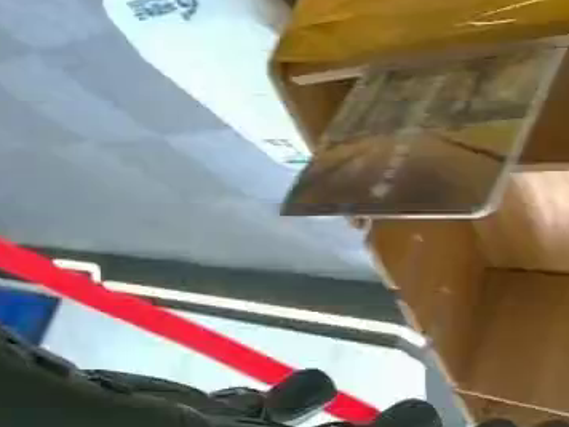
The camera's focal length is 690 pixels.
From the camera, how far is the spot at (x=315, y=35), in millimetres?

183 mm

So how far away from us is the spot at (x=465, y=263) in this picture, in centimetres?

25.2 cm

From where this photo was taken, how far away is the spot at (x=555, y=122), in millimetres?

155 mm

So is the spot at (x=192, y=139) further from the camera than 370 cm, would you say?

no

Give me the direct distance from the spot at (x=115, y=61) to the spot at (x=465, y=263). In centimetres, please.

208.1 cm

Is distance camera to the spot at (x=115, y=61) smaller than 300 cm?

yes

